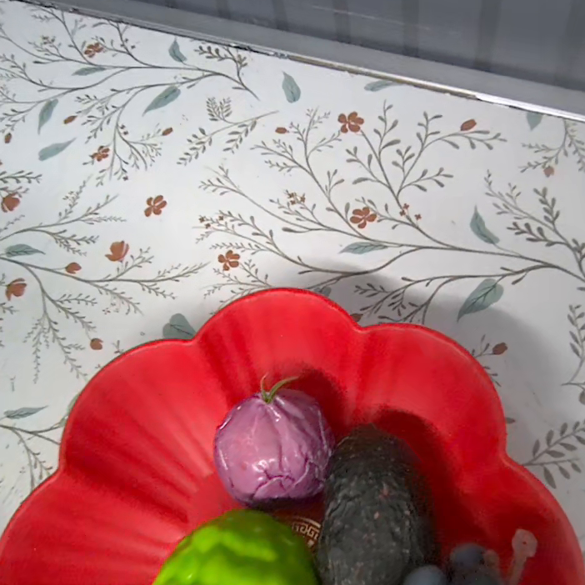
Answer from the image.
Operator: If a laser pointer held at the small purple round fruit at pixel column 271, row 443 put its dot on the dark brown-black oval avocado, in which direction across the image was it shining, left or right?
Robot: Right
Operator: If a cloth is pulled across the picture starting from the left edge, which gets covered first: the small purple round fruit at pixel column 271, row 443 or the dark brown-black oval avocado?
Robot: The small purple round fruit
